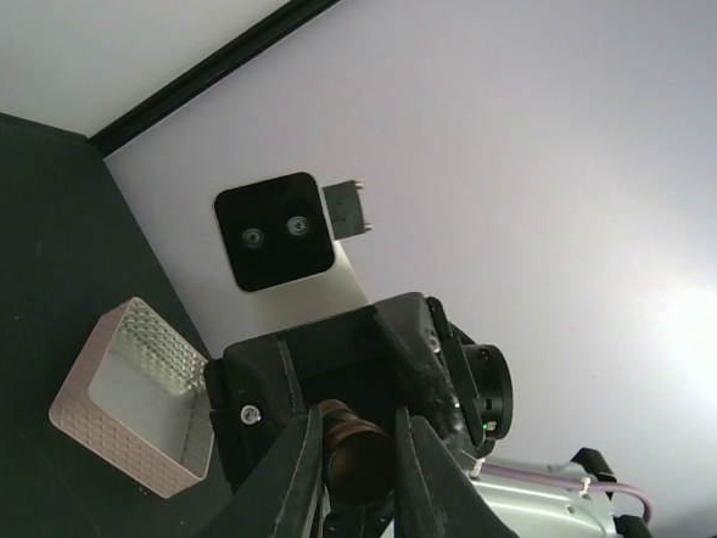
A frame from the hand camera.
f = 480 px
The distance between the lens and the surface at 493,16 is 0.72 metres.
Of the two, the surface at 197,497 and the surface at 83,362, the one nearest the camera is the surface at 83,362.
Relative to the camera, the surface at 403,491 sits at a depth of 0.06 metres.
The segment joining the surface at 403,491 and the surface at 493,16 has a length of 0.80 metres.
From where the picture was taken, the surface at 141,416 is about 0.56 metres away.
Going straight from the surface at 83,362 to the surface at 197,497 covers 0.22 metres.
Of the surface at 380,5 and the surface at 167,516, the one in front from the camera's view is the surface at 167,516.
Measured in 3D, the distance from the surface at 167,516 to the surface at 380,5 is 0.75 metres.
